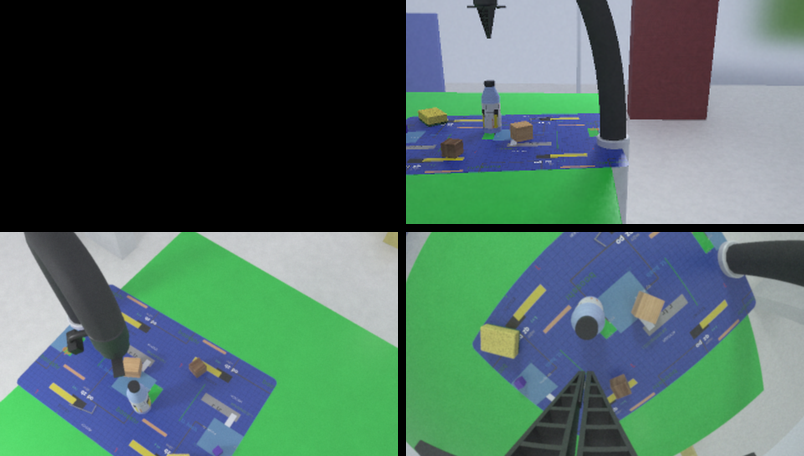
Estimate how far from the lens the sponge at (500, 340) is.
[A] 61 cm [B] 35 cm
B
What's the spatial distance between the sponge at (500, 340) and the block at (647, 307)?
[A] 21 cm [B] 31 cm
B
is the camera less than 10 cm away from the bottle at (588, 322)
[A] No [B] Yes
A
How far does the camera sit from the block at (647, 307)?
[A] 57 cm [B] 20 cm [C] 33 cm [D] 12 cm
C
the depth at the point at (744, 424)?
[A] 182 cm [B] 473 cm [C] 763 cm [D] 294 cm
A
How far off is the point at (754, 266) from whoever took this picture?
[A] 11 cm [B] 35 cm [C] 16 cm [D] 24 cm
D
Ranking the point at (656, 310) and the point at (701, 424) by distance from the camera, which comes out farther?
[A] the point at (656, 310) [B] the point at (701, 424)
B
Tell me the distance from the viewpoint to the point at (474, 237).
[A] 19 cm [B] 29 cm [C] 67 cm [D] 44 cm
B
